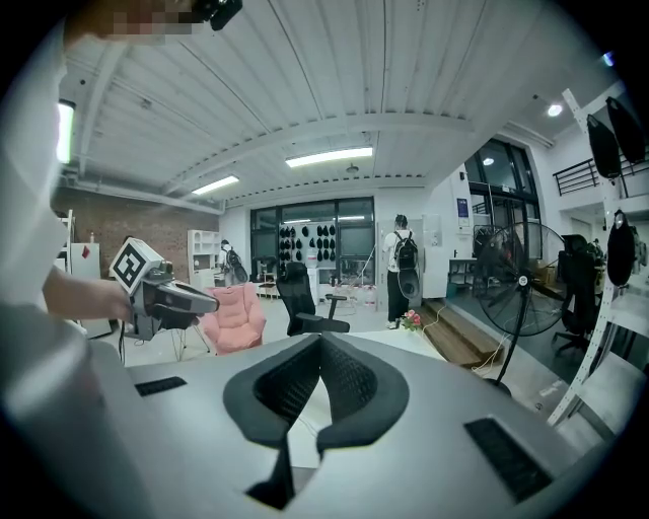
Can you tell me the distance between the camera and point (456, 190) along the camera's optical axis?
2.81 m

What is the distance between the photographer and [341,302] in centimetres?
326.4

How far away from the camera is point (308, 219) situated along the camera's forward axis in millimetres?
3979

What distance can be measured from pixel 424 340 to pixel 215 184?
3.45 meters

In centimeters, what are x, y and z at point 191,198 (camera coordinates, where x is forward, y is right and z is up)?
(287.2, -317.1, 141.2)

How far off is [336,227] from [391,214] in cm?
138.7

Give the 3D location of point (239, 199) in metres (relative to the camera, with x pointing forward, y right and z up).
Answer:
(3.936, -2.390, 1.658)

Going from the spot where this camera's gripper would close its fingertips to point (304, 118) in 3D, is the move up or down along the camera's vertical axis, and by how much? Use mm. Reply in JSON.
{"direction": "up", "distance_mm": 1786}

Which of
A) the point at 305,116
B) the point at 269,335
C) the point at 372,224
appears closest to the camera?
the point at 305,116

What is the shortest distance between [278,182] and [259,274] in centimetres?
255.7

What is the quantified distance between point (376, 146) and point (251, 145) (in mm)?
1891

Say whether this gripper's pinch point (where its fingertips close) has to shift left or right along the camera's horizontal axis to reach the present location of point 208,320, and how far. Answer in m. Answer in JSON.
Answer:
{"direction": "left", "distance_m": 1.139}

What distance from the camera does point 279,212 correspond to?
161.55 inches

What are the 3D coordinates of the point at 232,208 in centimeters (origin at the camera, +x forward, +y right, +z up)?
(406.2, -268.6, 144.4)

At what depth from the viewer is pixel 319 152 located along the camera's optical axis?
177.4 cm

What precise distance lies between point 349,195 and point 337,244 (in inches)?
50.59

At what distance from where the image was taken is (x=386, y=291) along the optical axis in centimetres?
290.0

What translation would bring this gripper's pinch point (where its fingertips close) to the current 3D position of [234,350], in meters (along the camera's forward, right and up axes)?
(1.068, -0.811, -0.816)

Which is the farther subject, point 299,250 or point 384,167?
point 299,250

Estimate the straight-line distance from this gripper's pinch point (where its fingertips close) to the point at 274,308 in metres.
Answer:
3.54

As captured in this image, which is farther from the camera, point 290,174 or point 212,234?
point 212,234

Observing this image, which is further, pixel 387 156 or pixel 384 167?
pixel 384 167

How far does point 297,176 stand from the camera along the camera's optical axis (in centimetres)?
313.7

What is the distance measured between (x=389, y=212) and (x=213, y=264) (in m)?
4.90

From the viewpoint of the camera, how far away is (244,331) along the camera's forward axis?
4.681 feet

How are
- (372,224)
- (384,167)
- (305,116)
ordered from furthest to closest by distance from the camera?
(372,224) → (384,167) → (305,116)

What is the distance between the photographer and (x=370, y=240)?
3666mm
